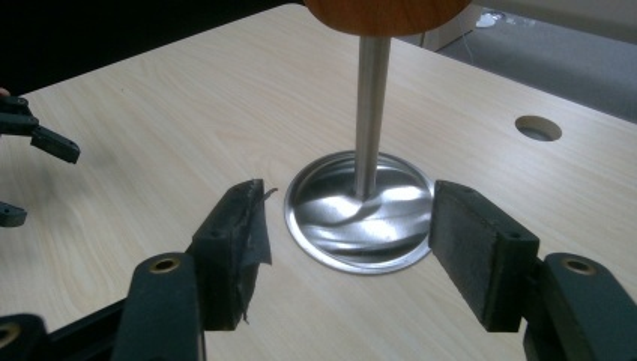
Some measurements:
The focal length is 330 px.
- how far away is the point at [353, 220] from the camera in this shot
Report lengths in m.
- 0.287 m.
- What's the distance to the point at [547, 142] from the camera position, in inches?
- 14.1 in.
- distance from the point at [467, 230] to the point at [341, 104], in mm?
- 356 mm.
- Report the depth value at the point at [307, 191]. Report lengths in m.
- 0.310 m.
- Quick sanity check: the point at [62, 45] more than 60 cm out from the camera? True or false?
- True.
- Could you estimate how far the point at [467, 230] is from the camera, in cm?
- 8.1 cm.
